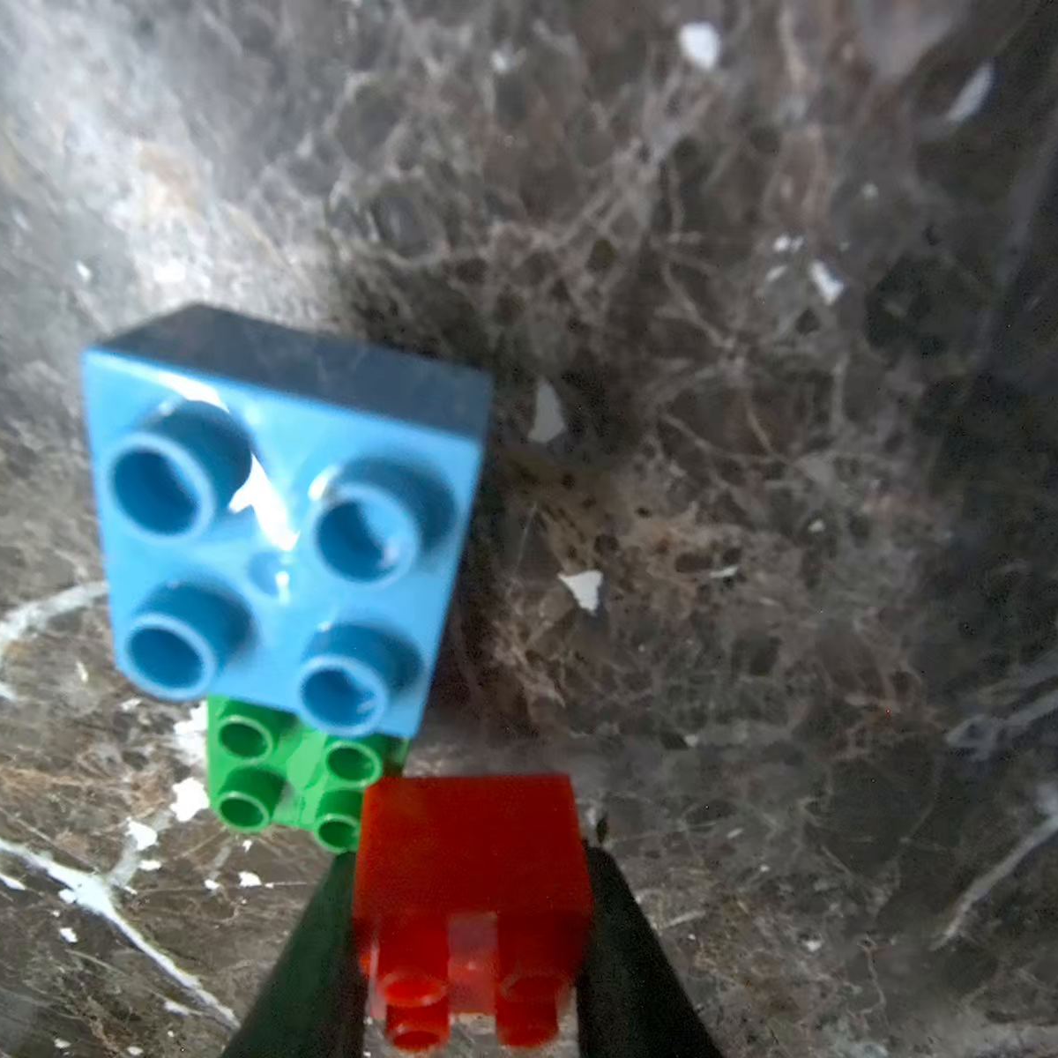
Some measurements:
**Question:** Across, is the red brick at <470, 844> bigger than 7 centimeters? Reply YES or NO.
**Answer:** NO

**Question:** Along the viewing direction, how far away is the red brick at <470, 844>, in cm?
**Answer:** Around 8.2 centimeters

